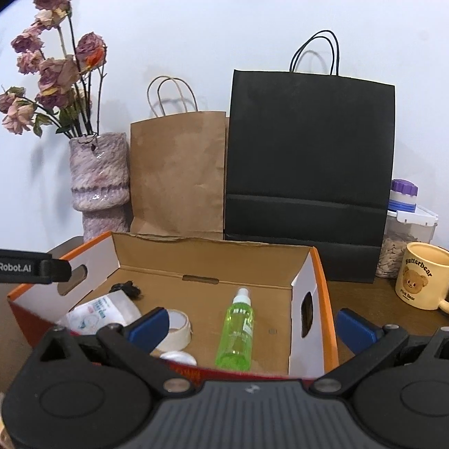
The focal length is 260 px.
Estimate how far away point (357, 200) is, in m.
0.360
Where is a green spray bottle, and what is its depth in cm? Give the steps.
Pixel: (236, 333)
Endpoints: (222, 327), (253, 331)
Size in pixels = √((253 - 222)² + (331 - 327)²) = 31 px
Physical size ≈ 3.1 cm
Depth = focal length · physical size / size in pixels = 260 · 3.1 / 31 = 26.0 cm
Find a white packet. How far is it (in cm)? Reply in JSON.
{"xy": [96, 311], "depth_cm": 22.6}
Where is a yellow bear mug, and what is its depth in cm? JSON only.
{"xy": [426, 280], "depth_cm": 30.8}
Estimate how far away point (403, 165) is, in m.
0.433
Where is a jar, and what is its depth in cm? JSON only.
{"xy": [405, 238], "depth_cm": 37.8}
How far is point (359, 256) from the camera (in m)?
0.388
